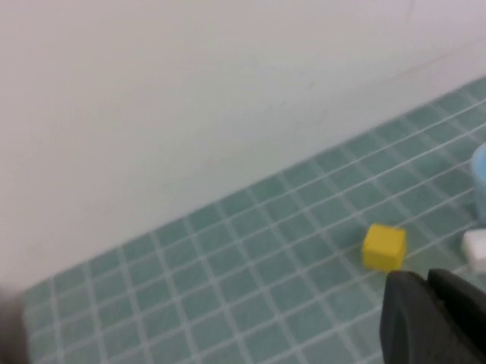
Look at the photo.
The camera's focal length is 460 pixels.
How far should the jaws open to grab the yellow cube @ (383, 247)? 4.6 cm
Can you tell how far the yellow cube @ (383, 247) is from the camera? 47.9 cm
